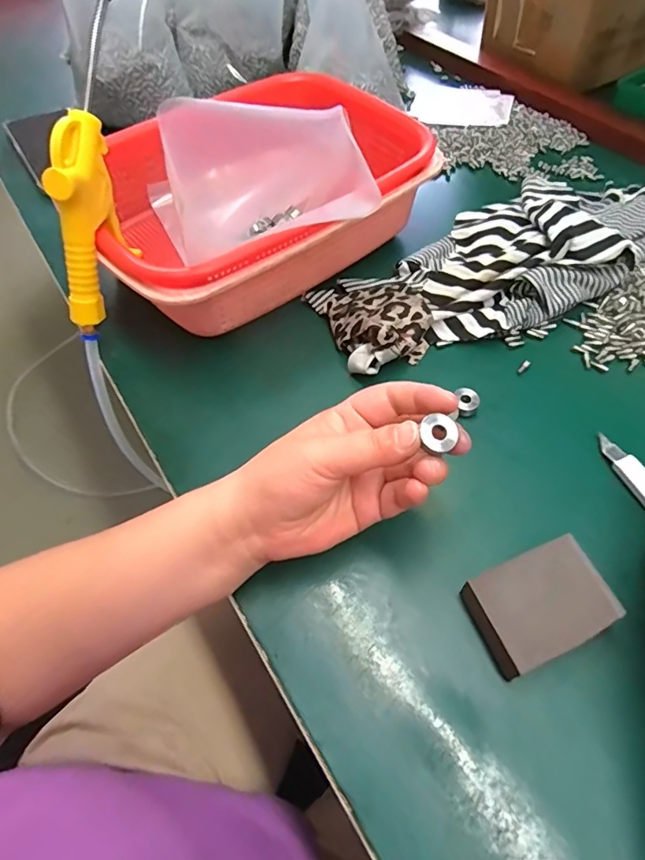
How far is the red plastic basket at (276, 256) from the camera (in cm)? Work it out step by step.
Edge pixels: (102, 263), (422, 124)
True size ≈ 30.4 cm
Size in the image = √((422 − 102)² + (263 − 124)²) = 349 px
Focal length ≈ 510 px
Depth = focal length × true size ÷ size in the image = 510 × 30.4 ÷ 349 = 44.4 cm
